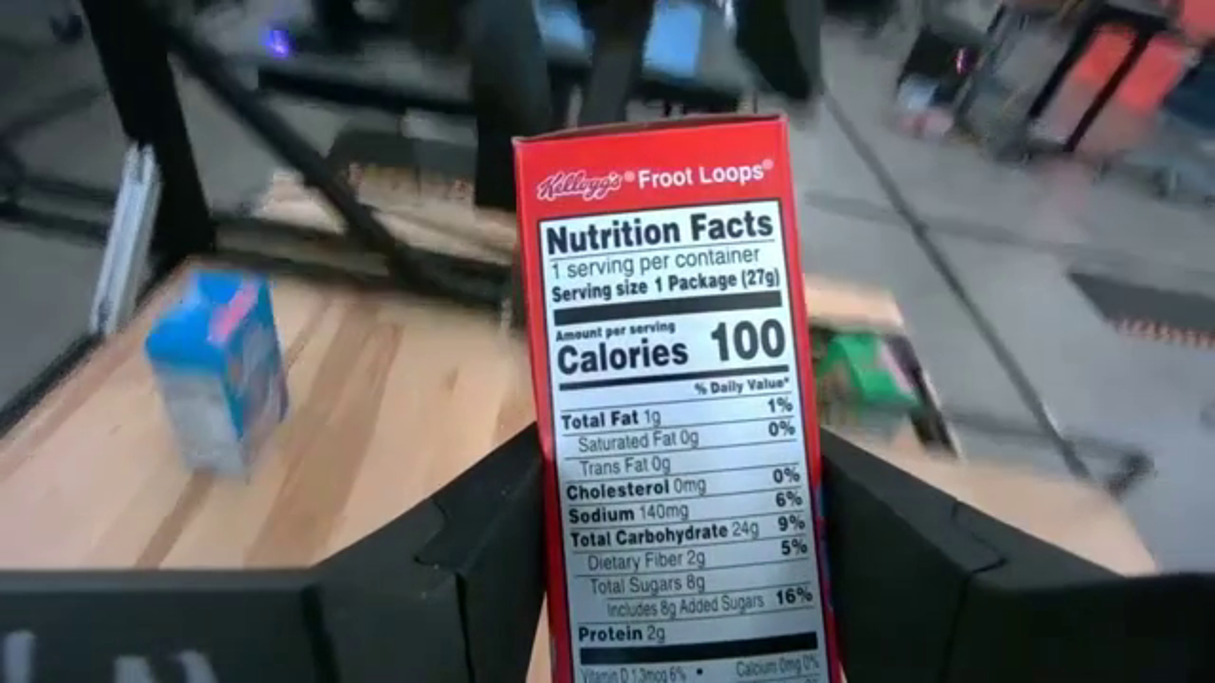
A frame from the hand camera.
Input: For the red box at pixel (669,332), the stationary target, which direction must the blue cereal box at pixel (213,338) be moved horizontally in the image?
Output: right
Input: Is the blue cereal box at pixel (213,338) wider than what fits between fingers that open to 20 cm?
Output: no
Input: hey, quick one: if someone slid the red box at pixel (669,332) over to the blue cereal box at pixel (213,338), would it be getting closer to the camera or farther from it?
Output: farther
